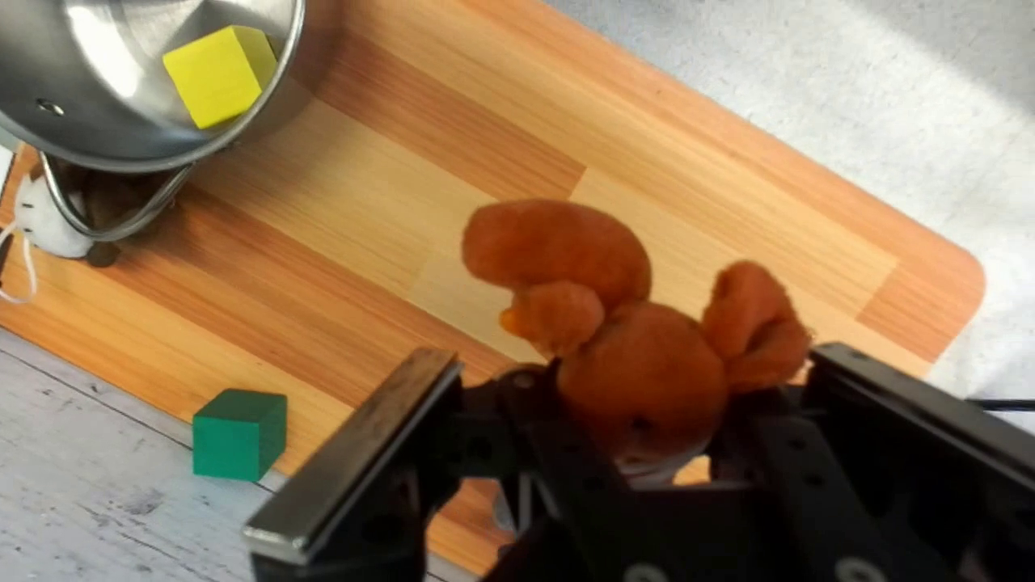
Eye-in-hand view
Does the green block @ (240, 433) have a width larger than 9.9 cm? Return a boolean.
false

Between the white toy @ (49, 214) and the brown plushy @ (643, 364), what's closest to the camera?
brown plushy

